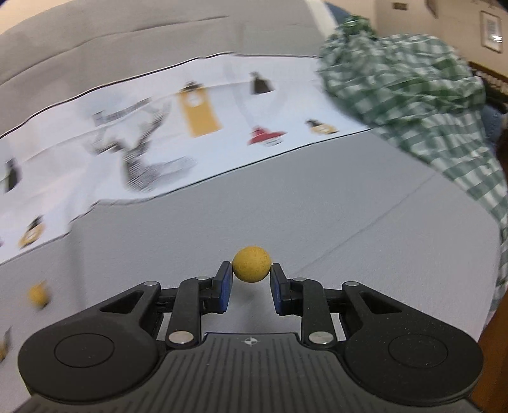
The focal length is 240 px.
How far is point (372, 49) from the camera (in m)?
0.48
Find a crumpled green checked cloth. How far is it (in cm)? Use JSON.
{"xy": [412, 105], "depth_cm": 41.7}
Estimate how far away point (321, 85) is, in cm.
58.7
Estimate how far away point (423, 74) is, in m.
0.41
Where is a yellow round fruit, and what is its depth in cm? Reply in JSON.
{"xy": [251, 267], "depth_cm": 14.1}
